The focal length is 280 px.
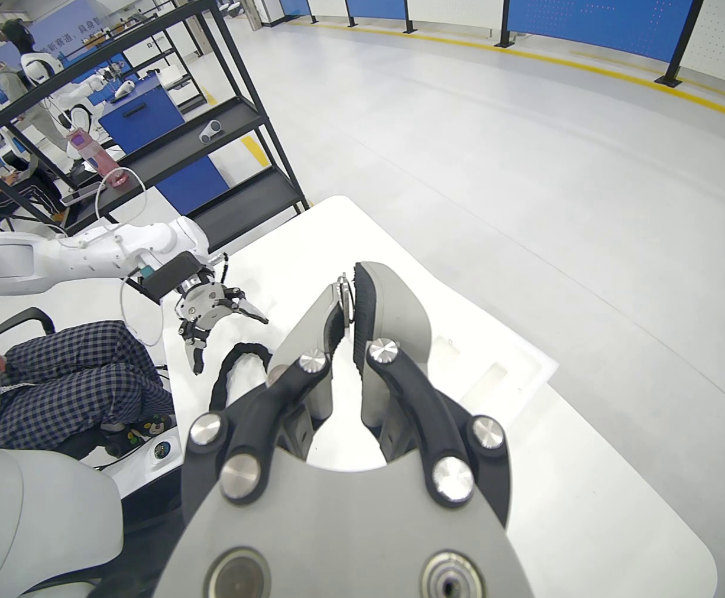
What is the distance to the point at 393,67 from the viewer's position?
101.02 inches

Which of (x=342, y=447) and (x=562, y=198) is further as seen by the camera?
(x=562, y=198)

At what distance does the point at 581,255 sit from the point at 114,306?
2605mm

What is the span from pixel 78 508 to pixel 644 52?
11.305 feet

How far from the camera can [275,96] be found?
280.5cm

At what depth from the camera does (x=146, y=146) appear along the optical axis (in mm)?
1011

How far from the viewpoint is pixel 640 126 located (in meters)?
1.483

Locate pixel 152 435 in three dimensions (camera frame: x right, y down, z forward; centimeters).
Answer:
(-85.4, 55.4, 111.4)

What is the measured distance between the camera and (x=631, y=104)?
62.58 inches

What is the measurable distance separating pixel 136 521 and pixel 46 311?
210.6 centimetres

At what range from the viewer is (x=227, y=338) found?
0.628 metres

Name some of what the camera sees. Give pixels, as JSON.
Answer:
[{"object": "key", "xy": [341, 283]}]

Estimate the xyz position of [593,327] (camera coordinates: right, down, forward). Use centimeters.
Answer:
(86.0, 10.9, 102.8)

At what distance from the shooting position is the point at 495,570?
0.046 meters

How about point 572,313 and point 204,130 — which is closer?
point 204,130

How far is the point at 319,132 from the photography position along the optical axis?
7.144ft

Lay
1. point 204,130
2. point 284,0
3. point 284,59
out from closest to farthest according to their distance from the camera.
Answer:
point 204,130
point 284,59
point 284,0

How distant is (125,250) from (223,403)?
32.7 centimetres
